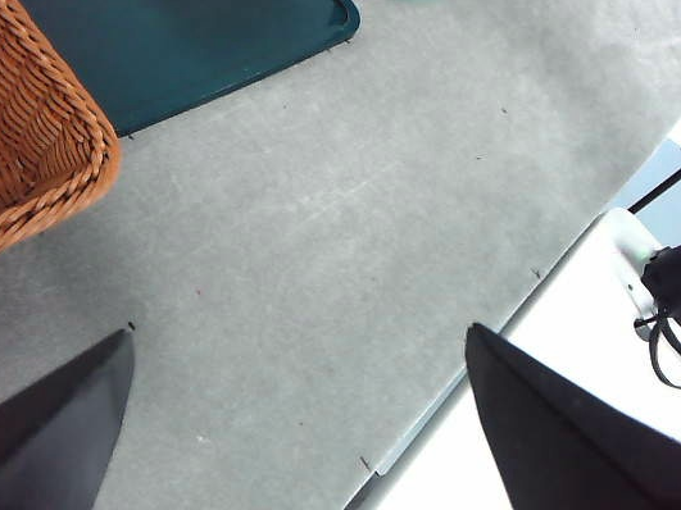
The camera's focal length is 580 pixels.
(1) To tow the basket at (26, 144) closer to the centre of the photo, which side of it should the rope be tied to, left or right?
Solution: Right.
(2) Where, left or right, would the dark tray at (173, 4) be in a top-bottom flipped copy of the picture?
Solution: Left.
